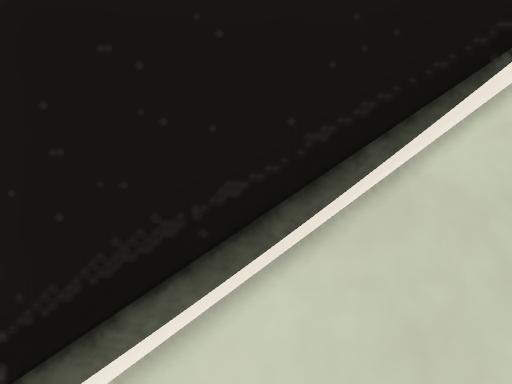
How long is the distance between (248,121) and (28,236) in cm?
13.6

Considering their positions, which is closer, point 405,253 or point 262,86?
point 262,86

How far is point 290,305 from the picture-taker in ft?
1.474

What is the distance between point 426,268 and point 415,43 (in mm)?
424

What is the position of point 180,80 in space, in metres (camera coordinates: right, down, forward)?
(-0.032, -0.047, 0.108)

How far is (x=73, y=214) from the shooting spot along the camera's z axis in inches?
5.43

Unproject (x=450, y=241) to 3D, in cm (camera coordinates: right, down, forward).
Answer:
(39.4, 10.0, 52.3)

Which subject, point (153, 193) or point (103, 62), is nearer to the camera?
point (103, 62)

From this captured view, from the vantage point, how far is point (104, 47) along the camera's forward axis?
0.260ft

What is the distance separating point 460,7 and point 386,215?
0.374 m

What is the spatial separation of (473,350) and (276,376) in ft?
1.151

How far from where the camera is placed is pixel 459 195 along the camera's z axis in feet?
1.855

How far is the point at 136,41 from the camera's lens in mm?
84

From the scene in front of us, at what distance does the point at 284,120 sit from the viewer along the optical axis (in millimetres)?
204

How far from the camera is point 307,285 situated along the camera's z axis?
1.524ft

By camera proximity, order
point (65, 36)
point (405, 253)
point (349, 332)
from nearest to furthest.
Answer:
point (65, 36) → point (349, 332) → point (405, 253)

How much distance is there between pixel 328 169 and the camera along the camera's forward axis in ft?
1.762

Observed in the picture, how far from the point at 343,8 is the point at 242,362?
46.4 centimetres

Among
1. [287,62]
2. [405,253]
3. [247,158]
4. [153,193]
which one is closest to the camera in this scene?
[287,62]

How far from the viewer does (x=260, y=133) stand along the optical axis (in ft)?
0.645

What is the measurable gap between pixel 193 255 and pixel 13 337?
22.1 centimetres

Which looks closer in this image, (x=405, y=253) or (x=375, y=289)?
(x=375, y=289)

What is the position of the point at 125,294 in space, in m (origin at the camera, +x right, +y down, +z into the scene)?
(-0.178, 0.140, 0.353)
